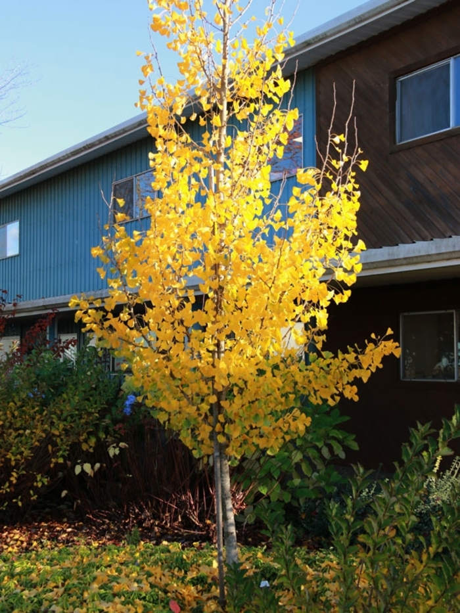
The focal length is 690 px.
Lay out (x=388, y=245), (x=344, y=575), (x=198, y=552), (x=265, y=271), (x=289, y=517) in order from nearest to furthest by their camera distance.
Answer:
(x=344, y=575)
(x=265, y=271)
(x=198, y=552)
(x=289, y=517)
(x=388, y=245)

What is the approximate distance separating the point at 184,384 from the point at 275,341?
58 centimetres

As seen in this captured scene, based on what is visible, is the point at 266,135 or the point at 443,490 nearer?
the point at 266,135

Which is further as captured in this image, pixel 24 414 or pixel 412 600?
pixel 24 414

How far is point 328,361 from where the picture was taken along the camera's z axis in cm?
407

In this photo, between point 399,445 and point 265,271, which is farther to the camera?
point 399,445

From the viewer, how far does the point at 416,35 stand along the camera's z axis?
9062 millimetres

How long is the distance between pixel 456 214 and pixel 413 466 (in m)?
5.88

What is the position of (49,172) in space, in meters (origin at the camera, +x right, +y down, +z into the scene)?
(-4.25, -3.16, 16.17)

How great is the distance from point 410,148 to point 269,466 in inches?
202

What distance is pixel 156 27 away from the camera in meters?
4.28

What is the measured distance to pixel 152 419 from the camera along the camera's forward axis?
7.03m

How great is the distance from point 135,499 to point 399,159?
18.2 ft

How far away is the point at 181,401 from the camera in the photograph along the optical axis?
405 centimetres

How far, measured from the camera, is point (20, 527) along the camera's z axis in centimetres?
678

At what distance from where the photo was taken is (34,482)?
22.7 feet

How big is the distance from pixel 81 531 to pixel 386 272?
4.66 metres

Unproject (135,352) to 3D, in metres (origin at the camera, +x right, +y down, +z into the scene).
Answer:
(-0.57, 0.28, 4.14)

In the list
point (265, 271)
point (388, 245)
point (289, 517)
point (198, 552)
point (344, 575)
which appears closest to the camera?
point (344, 575)

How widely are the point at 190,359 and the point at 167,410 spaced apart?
1.21 feet

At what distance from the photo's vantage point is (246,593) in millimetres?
2979

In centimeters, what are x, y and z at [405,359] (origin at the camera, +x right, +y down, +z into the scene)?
(259, 78, 1010)

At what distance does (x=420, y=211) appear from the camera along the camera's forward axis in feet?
28.9
